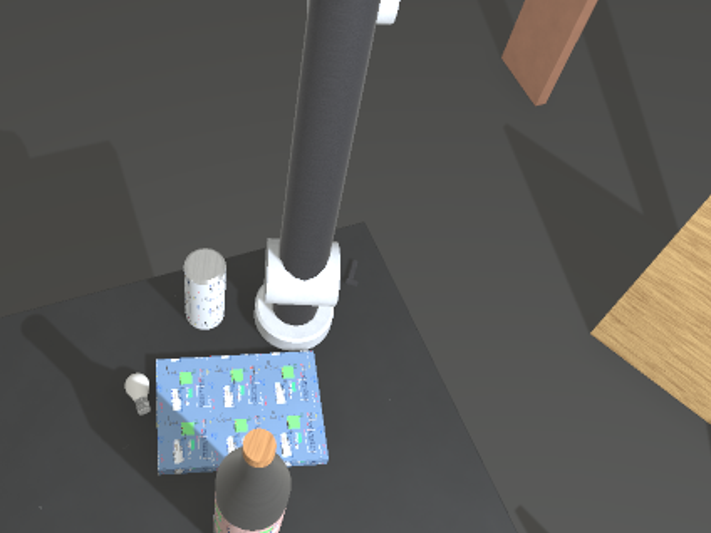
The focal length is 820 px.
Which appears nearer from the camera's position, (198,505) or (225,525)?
(225,525)

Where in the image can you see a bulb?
(138, 391)

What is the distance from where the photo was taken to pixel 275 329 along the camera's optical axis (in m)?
1.098

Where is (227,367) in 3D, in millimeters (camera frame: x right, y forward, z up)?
(-169, 1075, -132)

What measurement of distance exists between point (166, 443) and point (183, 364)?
105mm

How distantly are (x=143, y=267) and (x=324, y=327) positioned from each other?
1.117m

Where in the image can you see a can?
(205, 289)

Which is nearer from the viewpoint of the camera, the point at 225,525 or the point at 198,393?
the point at 225,525

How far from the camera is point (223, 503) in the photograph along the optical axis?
2.705 feet

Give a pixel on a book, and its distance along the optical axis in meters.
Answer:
[235,404], 1.053 meters

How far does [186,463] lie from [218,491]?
0.191 metres

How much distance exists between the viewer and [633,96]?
267.5 centimetres

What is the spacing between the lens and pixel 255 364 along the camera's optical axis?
108.4 centimetres

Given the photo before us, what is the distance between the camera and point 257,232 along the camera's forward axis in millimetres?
2212

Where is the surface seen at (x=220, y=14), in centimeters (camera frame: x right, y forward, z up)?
(-44.3, 261.6, 83.2)

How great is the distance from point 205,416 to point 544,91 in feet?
5.980

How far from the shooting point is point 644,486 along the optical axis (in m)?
2.032

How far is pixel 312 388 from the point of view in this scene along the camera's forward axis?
42.58 inches

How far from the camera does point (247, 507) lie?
81.1cm

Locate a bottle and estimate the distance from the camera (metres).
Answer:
[250, 498], 0.803 metres
